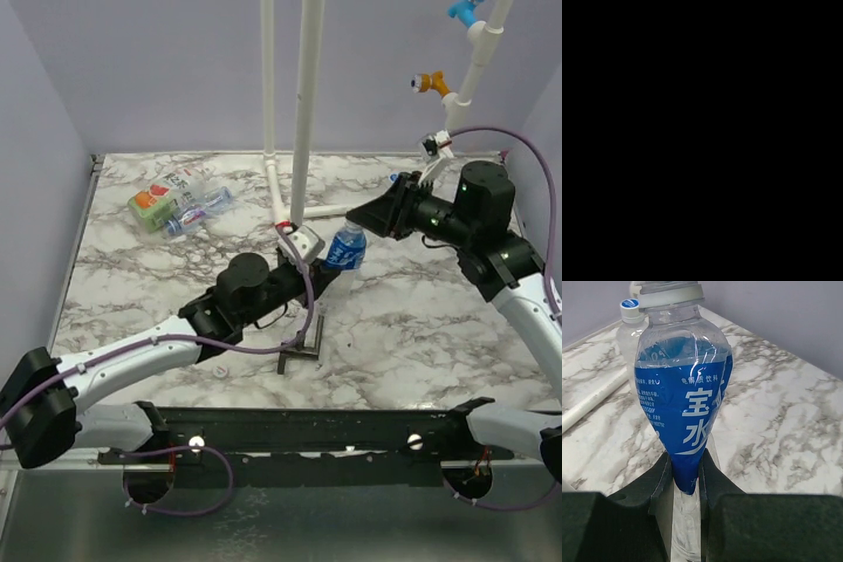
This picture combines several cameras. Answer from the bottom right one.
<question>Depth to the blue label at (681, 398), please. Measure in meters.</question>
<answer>Approximately 0.103 meters</answer>
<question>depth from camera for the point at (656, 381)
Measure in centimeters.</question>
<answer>Approximately 10.6 centimeters</answer>
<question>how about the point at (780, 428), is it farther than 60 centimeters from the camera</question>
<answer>No</answer>
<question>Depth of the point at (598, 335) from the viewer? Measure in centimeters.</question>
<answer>Approximately 60.9 centimeters</answer>
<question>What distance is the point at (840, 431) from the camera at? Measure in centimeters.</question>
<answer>Approximately 47.4 centimeters</answer>
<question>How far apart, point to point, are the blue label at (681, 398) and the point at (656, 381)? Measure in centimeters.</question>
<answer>Approximately 1.5 centimeters</answer>
